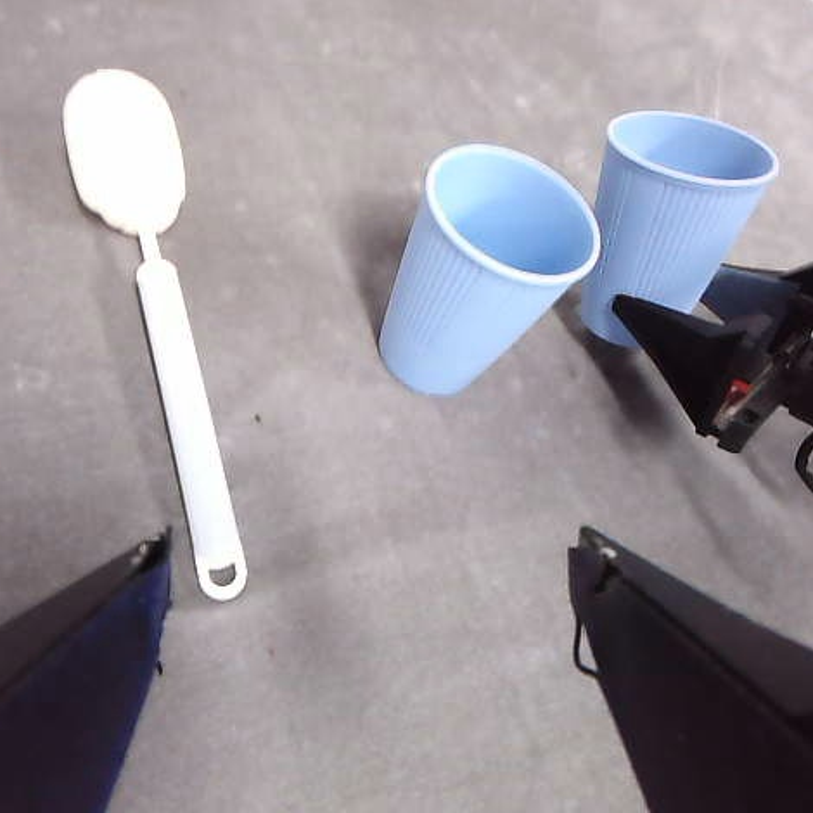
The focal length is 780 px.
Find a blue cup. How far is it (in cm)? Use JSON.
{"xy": [504, 234], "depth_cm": 39.3}
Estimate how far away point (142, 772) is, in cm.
27.4
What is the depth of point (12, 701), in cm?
8.4
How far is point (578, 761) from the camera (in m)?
0.325
